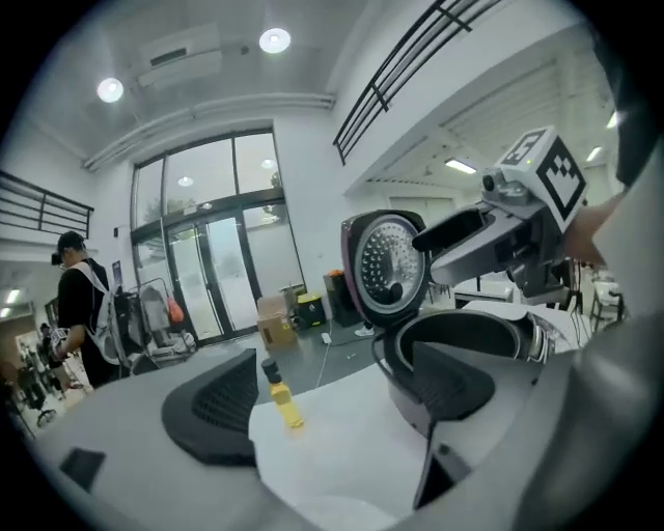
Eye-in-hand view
What's the depth of the spot at pixel column 211, row 319 in this frame in cm?
247
How much farther into the scene does the spot at pixel column 382, row 197 lie than the spot at pixel column 455, row 342 in cm?
313
Depth of the spot at pixel column 230, row 307 from the viewer in cm?
265
